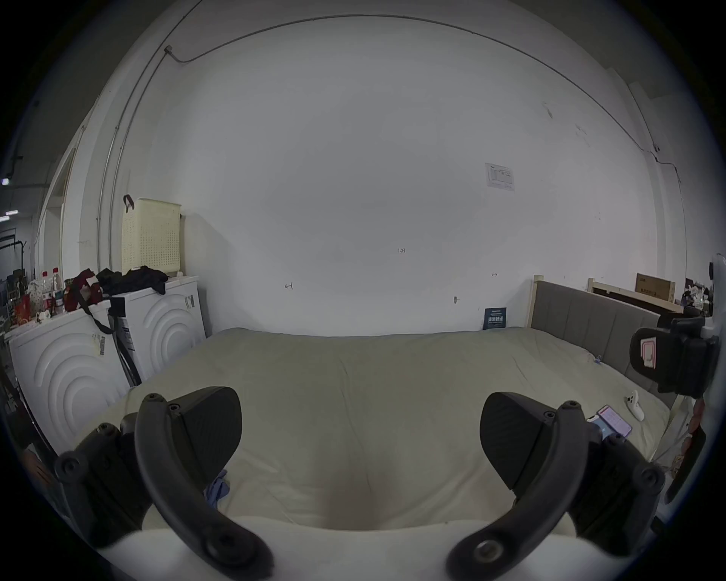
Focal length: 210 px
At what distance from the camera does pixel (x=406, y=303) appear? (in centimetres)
118.8 centimetres.
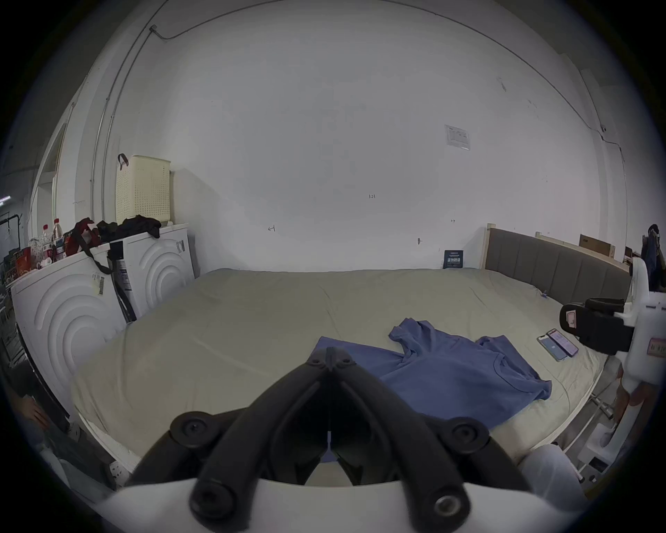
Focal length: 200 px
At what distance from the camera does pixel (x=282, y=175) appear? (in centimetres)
110.3 centimetres.
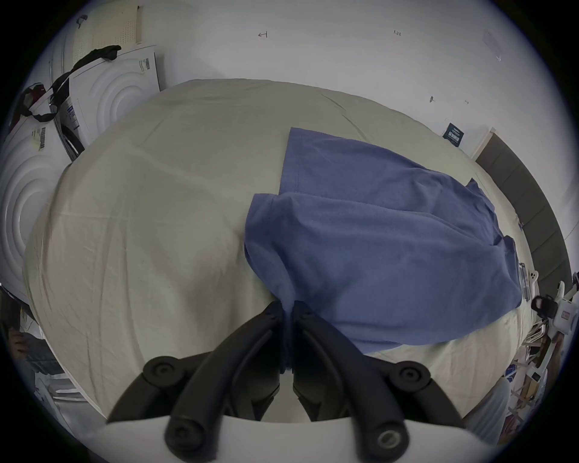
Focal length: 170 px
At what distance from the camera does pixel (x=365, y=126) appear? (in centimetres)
33.3 centimetres.
